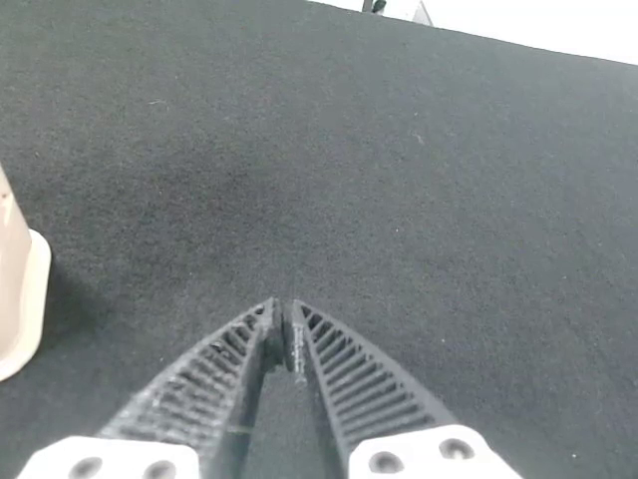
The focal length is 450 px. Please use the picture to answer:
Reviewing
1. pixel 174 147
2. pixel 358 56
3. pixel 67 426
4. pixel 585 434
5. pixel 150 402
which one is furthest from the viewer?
pixel 358 56

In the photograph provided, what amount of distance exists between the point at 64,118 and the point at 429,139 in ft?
0.787

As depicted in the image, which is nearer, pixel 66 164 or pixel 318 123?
pixel 66 164

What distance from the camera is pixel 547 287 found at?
272mm

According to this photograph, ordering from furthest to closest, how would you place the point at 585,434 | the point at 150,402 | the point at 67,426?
the point at 585,434
the point at 67,426
the point at 150,402

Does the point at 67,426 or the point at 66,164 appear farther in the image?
the point at 66,164

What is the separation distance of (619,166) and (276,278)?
29.9 centimetres

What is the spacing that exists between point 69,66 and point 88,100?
3.6cm

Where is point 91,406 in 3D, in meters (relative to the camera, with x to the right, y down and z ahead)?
(-0.092, 0.071, 0.188)

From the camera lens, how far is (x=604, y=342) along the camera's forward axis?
0.843ft

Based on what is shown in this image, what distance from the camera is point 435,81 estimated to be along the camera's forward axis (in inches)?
14.78

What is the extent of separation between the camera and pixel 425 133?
0.332 metres

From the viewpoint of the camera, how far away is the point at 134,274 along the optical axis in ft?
0.737

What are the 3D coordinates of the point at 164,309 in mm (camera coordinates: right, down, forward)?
(-71, 36, 218)

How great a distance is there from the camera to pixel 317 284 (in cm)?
24.2

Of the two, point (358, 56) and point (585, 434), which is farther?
point (358, 56)

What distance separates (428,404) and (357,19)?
392 millimetres

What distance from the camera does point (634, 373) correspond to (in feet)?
0.817

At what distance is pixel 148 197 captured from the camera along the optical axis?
0.829 ft

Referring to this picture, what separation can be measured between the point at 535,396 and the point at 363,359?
170mm

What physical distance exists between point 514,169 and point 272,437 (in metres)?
0.250

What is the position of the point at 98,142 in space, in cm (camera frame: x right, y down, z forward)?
(-12.7, -5.4, 26.8)

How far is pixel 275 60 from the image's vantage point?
34.7 centimetres
